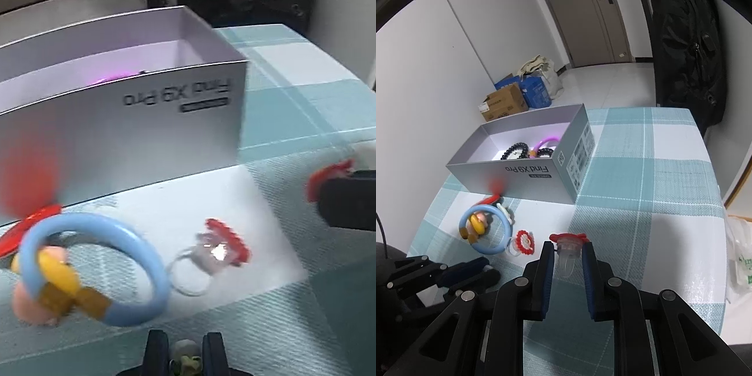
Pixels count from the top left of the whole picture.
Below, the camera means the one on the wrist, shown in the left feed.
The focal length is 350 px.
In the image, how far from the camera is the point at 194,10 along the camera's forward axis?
1.697 feet

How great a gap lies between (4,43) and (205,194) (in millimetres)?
1799

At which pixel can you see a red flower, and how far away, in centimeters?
(220, 251), 14.1 centimeters

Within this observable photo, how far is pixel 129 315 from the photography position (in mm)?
109

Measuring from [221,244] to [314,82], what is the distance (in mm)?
180

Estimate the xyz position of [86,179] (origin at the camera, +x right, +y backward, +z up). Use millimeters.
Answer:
(-49, -162, 6)

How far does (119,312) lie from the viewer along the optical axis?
0.11 metres

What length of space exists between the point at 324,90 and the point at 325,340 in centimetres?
19.2

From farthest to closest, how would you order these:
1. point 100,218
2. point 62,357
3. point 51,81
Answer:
1. point 51,81
2. point 100,218
3. point 62,357

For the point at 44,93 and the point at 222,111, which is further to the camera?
the point at 44,93

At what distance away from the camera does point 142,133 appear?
153 millimetres

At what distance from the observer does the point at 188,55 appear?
21.9cm

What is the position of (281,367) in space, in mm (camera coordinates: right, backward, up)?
(36, -112, -65)

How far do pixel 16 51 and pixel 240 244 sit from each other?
180mm

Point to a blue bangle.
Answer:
(94, 264)

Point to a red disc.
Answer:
(24,228)

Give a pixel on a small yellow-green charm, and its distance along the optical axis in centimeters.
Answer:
(186, 371), 10.8 centimeters

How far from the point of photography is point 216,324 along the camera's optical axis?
12.5 cm

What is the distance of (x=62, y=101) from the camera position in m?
0.13

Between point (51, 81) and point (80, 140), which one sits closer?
point (80, 140)

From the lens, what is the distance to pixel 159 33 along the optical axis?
0.21 metres
